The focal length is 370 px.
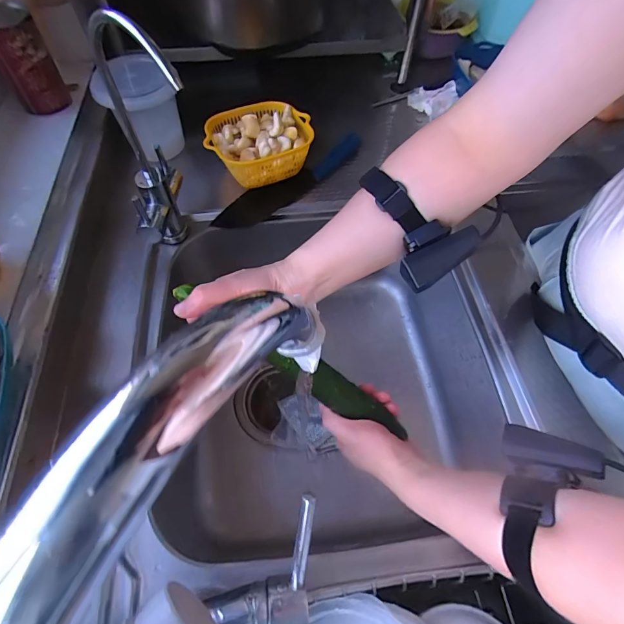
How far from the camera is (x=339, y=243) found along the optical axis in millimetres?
346

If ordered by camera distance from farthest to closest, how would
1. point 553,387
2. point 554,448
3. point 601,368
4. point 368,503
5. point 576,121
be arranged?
point 368,503
point 553,387
point 601,368
point 554,448
point 576,121

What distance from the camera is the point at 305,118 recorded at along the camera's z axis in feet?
1.791

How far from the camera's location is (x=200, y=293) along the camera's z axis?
0.321m

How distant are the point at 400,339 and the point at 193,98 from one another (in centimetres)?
58.9

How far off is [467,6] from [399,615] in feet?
3.290

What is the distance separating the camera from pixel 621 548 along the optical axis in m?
0.228

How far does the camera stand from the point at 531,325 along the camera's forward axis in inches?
17.91

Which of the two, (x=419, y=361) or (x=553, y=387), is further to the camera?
(x=419, y=361)

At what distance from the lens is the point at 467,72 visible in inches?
26.50

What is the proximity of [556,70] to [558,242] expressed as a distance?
27.4cm

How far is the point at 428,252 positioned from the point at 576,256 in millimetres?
162

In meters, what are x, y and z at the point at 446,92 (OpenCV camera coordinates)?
(0.244, -0.400, 0.659)

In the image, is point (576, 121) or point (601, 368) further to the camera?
point (601, 368)

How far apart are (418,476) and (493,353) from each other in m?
0.185

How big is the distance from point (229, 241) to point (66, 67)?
0.451 metres

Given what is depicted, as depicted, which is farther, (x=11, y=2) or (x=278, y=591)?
(x=11, y=2)

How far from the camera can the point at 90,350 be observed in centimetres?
58.6

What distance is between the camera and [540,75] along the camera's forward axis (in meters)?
0.240

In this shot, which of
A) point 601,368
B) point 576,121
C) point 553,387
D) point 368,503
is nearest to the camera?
point 576,121

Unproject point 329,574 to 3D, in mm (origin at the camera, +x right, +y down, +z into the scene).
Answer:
(15, 228, 341)

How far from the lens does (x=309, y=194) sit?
563 mm

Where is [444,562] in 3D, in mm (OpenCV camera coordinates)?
(118, 221, 347)
